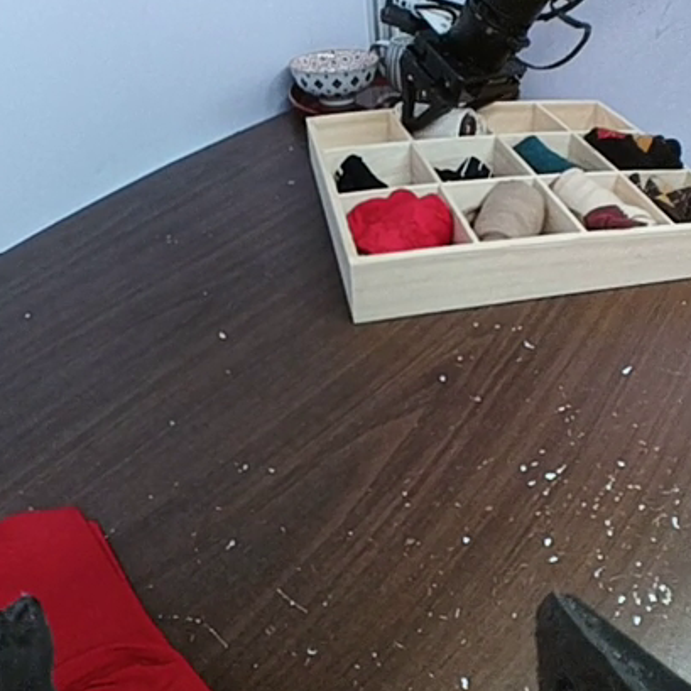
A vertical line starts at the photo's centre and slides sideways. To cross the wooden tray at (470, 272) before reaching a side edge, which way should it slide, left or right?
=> right
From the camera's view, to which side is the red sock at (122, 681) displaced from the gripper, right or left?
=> left
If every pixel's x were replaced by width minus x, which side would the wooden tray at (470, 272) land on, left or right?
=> left
